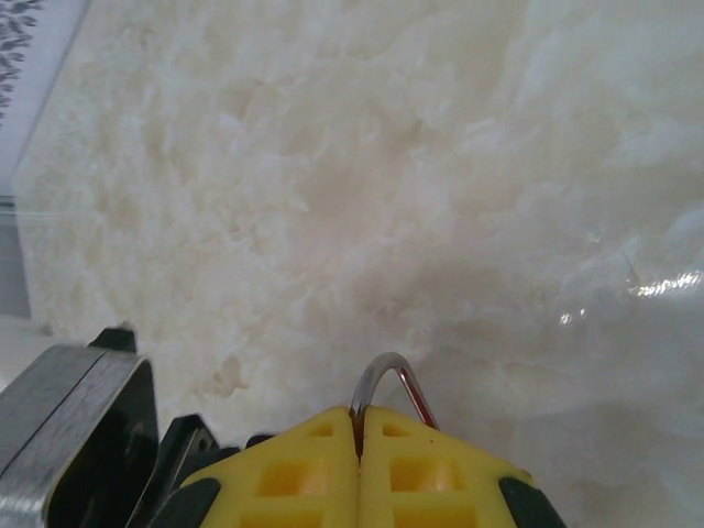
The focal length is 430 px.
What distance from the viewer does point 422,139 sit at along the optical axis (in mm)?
204

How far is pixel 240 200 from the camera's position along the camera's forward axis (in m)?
0.300

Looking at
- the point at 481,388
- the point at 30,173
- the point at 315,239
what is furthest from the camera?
the point at 30,173

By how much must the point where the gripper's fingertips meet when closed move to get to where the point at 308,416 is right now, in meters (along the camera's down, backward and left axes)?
(0.055, -0.171, 0.027)

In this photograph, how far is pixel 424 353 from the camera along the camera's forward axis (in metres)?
0.209

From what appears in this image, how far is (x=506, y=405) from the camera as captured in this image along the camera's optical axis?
0.183 m

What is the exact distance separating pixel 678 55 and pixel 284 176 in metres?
0.197

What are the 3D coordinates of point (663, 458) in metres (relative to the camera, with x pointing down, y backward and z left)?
(0.065, -0.148, -0.108)

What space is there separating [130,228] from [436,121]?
33.7 cm

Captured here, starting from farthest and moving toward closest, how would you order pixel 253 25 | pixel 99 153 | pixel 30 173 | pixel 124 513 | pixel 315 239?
1. pixel 30 173
2. pixel 99 153
3. pixel 253 25
4. pixel 315 239
5. pixel 124 513

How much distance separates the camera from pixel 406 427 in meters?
0.081

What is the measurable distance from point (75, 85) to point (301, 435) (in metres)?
0.581

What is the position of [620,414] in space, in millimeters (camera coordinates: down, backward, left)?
(53, -156, -98)

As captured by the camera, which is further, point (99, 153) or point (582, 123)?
point (99, 153)

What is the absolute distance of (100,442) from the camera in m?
0.098

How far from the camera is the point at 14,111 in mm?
582

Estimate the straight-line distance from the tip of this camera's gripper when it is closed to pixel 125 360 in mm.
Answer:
61

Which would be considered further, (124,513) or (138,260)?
(138,260)

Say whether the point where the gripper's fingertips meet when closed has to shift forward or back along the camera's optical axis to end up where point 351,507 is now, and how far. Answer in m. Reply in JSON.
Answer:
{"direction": "back", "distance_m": 0.035}

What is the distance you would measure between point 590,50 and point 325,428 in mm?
162

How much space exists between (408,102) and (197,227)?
0.667 feet

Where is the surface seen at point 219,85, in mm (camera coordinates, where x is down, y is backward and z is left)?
(-132, -310, 96)

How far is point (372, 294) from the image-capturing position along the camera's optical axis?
8.98 inches

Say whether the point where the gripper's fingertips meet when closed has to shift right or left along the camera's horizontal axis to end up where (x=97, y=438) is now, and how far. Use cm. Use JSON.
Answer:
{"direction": "left", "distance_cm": 5.8}

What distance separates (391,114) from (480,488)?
0.188m

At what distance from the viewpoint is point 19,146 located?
0.645m

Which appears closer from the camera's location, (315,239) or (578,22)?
(578,22)
